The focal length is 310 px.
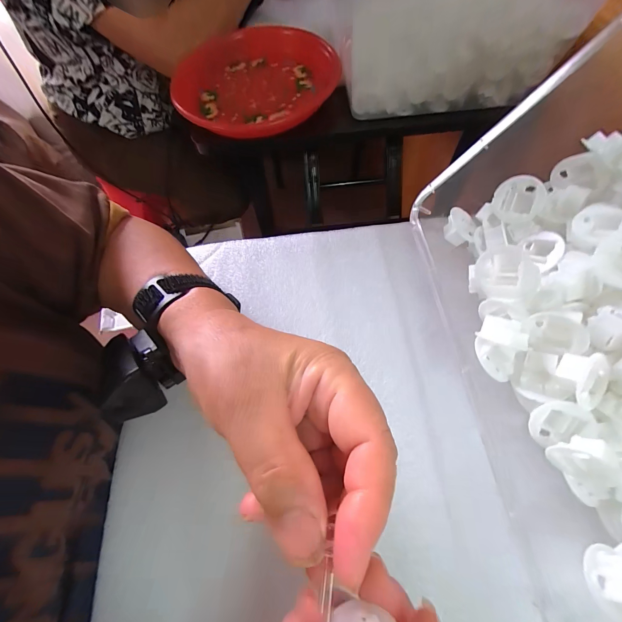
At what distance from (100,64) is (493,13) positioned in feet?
2.093

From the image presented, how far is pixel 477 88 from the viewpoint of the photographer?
398mm

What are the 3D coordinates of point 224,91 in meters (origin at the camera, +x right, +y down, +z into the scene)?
(-0.133, -0.340, 0.474)

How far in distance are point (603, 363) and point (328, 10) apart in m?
0.671

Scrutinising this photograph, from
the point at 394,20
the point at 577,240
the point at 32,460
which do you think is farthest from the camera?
the point at 394,20

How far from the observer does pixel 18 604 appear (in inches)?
6.19

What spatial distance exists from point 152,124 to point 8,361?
663mm

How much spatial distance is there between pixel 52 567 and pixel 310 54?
0.629 meters

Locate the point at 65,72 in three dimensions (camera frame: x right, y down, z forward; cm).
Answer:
(-46.2, -44.9, 57.8)

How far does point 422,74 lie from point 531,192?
266 millimetres

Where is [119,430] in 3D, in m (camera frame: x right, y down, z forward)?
(-0.153, 0.096, 0.245)

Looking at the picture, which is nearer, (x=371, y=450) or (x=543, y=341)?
(x=371, y=450)

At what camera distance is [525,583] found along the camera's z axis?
0.189m

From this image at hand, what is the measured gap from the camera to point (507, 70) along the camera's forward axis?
1.253 ft

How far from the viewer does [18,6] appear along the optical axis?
49.1 cm

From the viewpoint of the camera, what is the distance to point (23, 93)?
1011mm

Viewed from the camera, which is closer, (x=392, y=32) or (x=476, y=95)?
(x=476, y=95)

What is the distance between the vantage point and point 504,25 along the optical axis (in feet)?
1.106

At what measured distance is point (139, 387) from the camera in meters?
0.188

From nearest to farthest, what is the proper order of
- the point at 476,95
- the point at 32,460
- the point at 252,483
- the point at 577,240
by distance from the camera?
1. the point at 252,483
2. the point at 32,460
3. the point at 577,240
4. the point at 476,95

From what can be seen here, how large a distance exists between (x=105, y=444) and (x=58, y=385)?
58 millimetres

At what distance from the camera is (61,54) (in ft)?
1.804
